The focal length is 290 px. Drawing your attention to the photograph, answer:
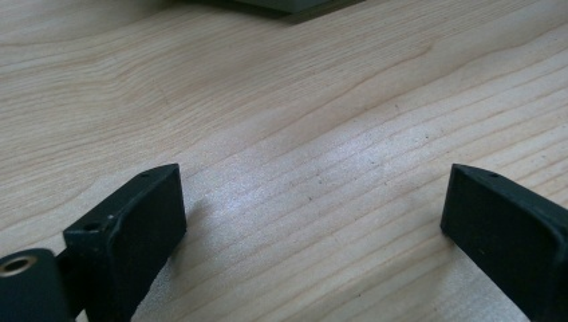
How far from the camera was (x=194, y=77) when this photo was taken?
0.424ft

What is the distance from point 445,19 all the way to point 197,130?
5.29 inches

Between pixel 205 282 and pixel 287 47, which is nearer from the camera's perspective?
pixel 205 282

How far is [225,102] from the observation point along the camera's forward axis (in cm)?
12.3

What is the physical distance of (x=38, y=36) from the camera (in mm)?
141

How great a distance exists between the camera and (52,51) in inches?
5.37

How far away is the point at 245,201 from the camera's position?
0.10 meters

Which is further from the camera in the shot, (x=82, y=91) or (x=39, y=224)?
(x=82, y=91)

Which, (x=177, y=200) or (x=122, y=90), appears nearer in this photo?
(x=177, y=200)

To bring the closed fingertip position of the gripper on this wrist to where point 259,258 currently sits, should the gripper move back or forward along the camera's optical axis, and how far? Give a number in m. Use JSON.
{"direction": "back", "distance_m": 0.019}

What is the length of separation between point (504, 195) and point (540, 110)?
3.42 inches

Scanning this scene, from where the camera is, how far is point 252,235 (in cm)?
9.8

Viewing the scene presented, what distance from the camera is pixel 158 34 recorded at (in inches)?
5.57

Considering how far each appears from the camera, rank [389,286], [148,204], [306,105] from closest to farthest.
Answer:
1. [148,204]
2. [389,286]
3. [306,105]

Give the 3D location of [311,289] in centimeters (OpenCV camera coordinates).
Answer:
(0.8, 4.0, 9.0)

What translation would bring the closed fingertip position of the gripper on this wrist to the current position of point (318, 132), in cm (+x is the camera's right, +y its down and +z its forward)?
(0.4, -1.9, 0.3)

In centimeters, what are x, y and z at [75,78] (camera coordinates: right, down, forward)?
(-9.3, -3.7, 12.9)

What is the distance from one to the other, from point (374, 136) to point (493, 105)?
55mm

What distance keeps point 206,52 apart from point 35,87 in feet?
0.25

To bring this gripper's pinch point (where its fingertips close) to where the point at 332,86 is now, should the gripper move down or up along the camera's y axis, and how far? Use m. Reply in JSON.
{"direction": "up", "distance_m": 0.040}

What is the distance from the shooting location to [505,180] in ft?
0.23

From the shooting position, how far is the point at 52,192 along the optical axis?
0.10 meters

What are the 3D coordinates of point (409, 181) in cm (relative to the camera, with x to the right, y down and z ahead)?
(4.6, 0.8, 10.6)

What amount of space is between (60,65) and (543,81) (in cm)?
21.8

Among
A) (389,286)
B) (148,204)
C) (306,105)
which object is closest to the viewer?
(148,204)

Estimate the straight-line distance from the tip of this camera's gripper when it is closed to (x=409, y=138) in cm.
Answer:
4.3
